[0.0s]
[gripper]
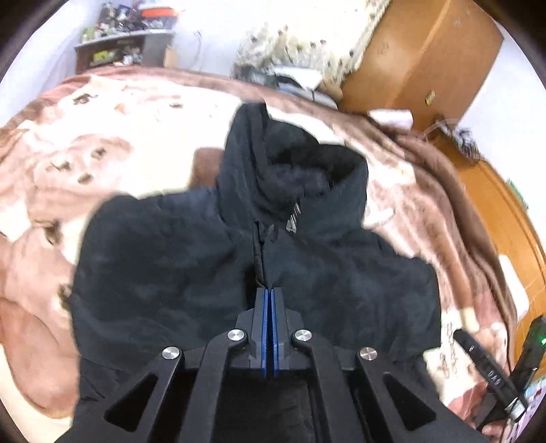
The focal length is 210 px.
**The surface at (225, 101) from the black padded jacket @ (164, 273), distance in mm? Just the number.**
610

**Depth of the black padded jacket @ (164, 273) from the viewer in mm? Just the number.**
156

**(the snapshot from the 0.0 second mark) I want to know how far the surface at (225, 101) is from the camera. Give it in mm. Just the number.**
554

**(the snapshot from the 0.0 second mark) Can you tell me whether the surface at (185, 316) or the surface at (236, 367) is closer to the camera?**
surface at (236, 367)

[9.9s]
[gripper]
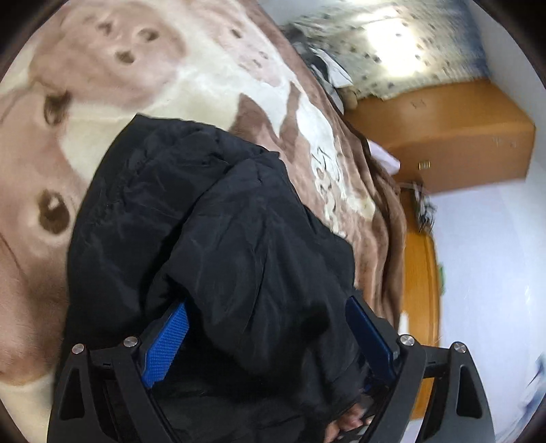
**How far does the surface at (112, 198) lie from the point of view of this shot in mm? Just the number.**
104

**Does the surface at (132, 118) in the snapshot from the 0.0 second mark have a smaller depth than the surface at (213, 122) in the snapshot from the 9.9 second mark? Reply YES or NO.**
NO

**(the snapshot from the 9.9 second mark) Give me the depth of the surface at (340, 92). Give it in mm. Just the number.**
1159

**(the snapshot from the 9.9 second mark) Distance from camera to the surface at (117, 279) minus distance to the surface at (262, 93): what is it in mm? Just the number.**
-258

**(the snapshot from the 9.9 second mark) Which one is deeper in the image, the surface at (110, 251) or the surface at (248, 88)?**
surface at (248, 88)

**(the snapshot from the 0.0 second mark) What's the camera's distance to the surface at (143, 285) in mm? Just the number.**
147

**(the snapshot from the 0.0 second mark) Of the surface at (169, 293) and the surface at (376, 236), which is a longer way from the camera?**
surface at (376, 236)

